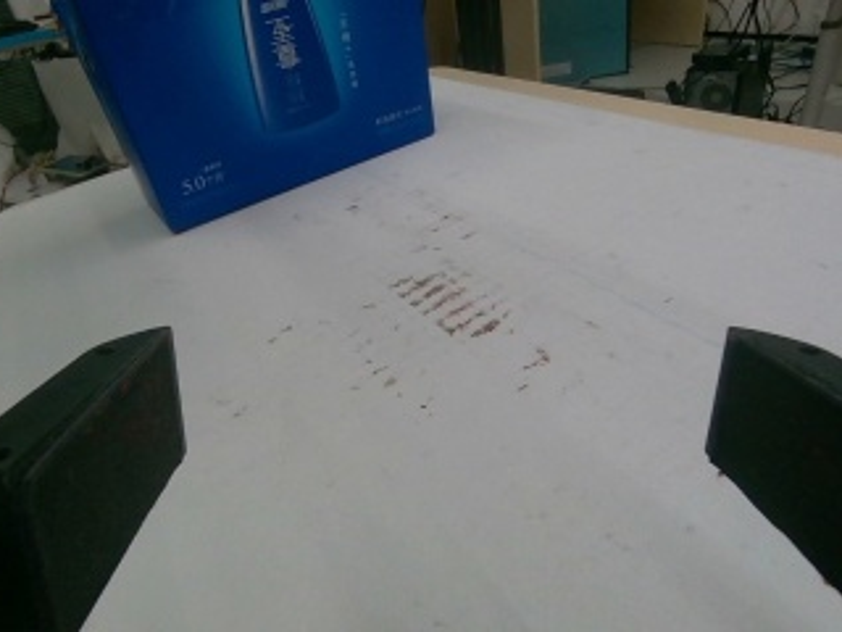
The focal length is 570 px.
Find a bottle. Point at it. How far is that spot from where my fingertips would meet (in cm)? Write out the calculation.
Where the fingertips would meet: pixel (436, 348), depth ~ 11.2 cm
Bottle: pixel (288, 59), depth ~ 41.8 cm
Ahead = object depth - fingertip depth = 41.8 - 11.2 = 30.6 cm
Right of the fingertips ~ -8.5 cm
Down from the fingertips ~ -19.4 cm
Straight-line distance = sqrt(ahead**2 + right**2 + down**2) = sqrt(30.6**2 + (-8.5)**2 + (-19.4)**2) = 37.2 cm
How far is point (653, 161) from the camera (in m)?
0.392
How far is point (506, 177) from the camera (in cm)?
41.3
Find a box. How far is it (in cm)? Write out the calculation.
Location: (259, 90)
Opposite edges: (109, 115), (432, 115)
Size in the image = 432 - 109 = 323 px
True size ~ 25.9 cm
Depth = focal length * true size / size in the image = 570 * 25.9 / 323 = 45.7 cm
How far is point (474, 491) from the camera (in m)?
0.199
